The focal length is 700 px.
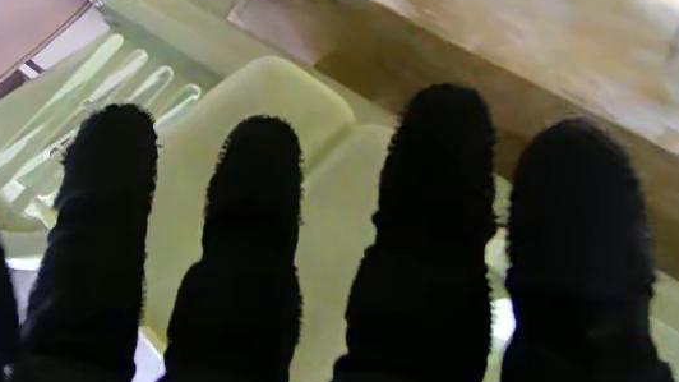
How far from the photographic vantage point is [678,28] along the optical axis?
191 mm

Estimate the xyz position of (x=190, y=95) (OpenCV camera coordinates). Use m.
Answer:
(-0.074, -0.047, 0.336)

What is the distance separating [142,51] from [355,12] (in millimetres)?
117

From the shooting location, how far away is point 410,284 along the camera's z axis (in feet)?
0.359

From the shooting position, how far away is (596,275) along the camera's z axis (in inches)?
4.00

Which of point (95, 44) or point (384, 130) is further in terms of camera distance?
point (95, 44)

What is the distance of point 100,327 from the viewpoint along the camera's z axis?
0.369ft

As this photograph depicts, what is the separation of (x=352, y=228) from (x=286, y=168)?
82 millimetres

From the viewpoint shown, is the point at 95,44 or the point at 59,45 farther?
the point at 59,45

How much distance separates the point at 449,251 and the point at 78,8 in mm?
850

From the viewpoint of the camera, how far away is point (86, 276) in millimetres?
117

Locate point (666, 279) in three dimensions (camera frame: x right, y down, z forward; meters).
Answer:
(0.106, 0.028, 0.255)

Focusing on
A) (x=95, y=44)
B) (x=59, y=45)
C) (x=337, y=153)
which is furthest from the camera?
(x=59, y=45)

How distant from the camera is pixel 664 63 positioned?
8.22 inches

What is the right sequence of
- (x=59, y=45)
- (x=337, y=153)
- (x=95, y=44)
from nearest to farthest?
(x=337, y=153) → (x=95, y=44) → (x=59, y=45)

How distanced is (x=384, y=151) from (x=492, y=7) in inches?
2.42

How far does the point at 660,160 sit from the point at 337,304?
0.133m

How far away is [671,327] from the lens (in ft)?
0.776

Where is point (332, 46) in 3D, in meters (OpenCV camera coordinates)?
(-0.005, -0.078, 0.377)

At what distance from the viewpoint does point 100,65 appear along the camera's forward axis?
352mm

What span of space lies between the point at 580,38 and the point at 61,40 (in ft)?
2.471

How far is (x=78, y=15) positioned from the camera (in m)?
0.842
